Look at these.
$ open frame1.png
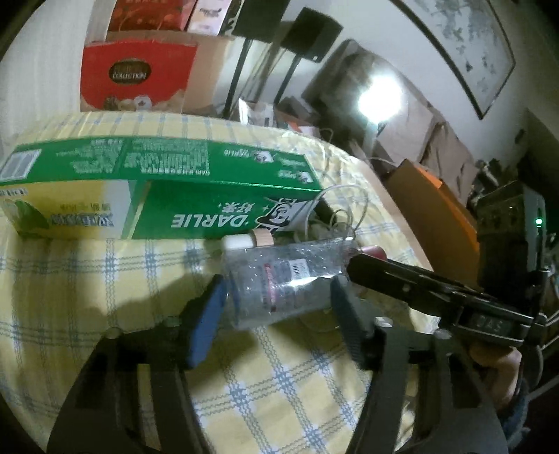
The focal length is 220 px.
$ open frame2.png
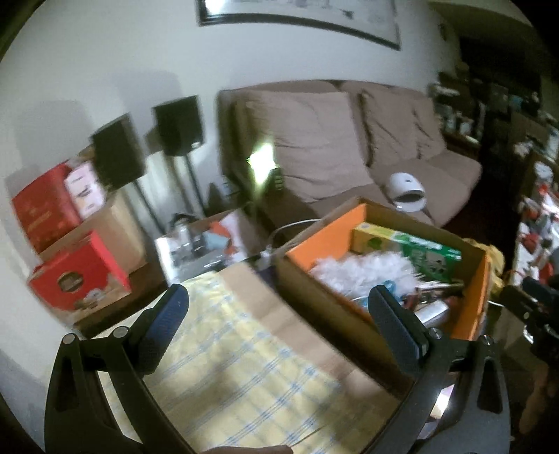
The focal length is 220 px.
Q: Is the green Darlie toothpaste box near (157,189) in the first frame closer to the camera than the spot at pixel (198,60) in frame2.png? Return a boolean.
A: true
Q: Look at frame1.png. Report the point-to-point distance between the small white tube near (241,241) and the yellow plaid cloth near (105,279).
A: 0.095 m
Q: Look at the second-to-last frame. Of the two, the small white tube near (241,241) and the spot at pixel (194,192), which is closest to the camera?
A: the spot at pixel (194,192)
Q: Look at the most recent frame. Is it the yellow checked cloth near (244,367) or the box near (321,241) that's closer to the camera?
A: the yellow checked cloth
